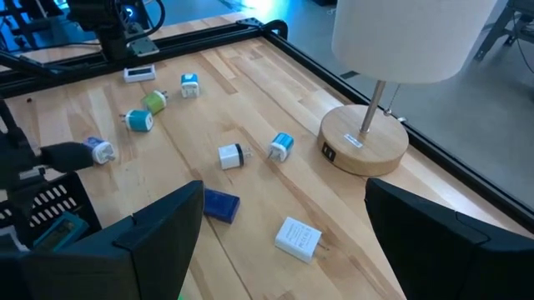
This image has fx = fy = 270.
Q: In the camera's view, which way would the white adapter at (297, 237) need to slide to line up with the white cylinder at (403, 41): right or left?
A: right
Q: Which side of the white cylinder at (403, 41), left or right from the camera's view, is farther from the dark blue block at (221, 203) for a hand to reach in?
A: right
